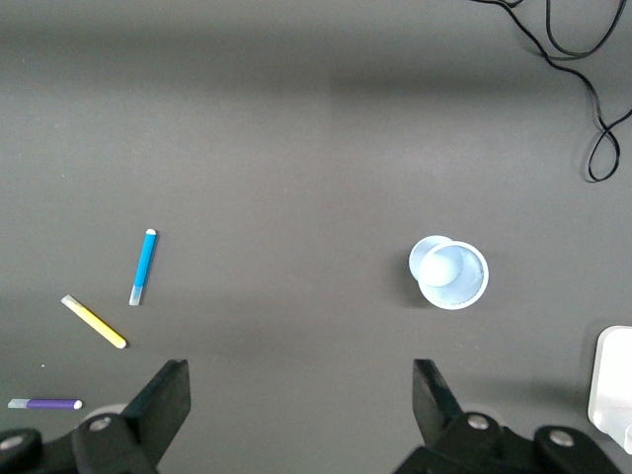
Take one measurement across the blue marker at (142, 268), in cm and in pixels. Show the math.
Real span ≈ 13.4 cm
Endpoints: (134, 304), (151, 229)
Span in the image = √((151 − 134)² + (304 − 229)²) = 77 px
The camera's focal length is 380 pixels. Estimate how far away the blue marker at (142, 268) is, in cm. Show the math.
Depth = focal length × real span ÷ span in the image = 380 × 13.4 ÷ 77 = 66.1 cm
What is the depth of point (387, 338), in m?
0.613
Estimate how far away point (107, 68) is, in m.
0.607
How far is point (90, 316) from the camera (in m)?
0.651
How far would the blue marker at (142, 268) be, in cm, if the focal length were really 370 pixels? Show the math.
Depth = focal length × real span ÷ span in the image = 370 × 13.4 ÷ 77 = 64.4 cm
